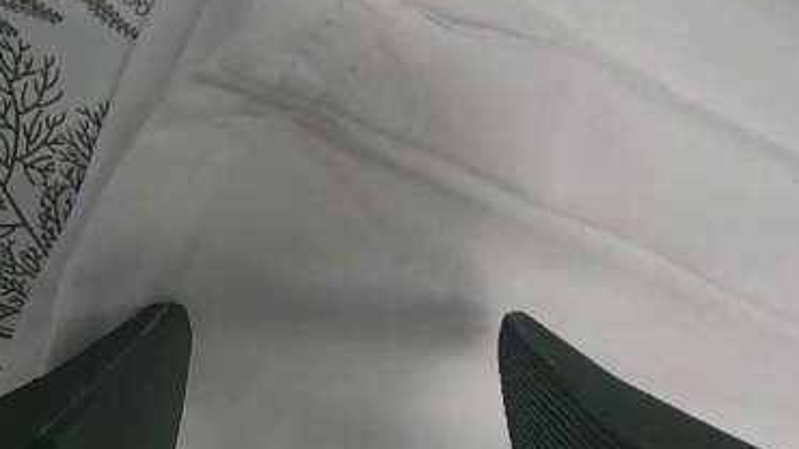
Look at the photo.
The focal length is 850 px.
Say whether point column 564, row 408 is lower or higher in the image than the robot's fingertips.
lower
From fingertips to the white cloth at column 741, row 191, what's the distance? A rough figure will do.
8 cm
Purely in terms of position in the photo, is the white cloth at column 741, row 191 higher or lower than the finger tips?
higher
